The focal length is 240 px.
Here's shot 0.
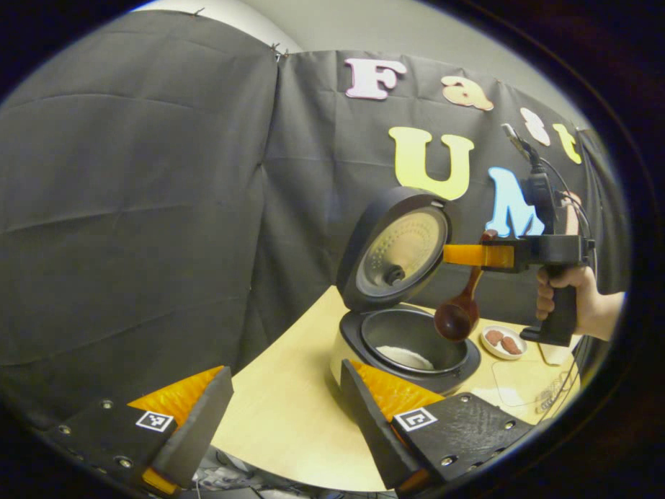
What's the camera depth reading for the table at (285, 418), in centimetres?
30.8cm
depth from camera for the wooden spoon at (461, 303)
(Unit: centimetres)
32.5cm
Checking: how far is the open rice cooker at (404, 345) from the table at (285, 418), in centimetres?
32.3cm
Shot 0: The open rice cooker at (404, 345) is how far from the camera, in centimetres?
49.0cm
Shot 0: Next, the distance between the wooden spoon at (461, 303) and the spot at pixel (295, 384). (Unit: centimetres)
37.3cm
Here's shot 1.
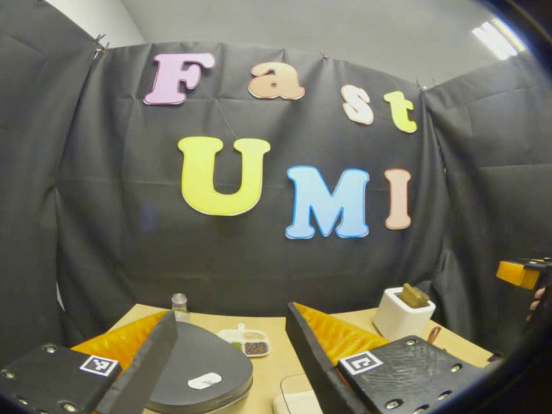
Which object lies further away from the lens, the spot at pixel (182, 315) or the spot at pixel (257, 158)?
The spot at pixel (257, 158)
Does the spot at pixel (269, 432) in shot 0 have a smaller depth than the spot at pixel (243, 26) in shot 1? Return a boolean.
True
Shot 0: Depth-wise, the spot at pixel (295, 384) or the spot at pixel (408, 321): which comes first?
The spot at pixel (295, 384)
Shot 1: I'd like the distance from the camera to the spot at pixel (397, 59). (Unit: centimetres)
188.2cm
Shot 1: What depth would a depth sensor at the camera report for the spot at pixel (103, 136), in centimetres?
75.1cm
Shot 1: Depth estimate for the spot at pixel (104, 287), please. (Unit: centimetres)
74.1cm
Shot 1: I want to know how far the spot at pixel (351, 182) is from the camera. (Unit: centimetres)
101.7cm
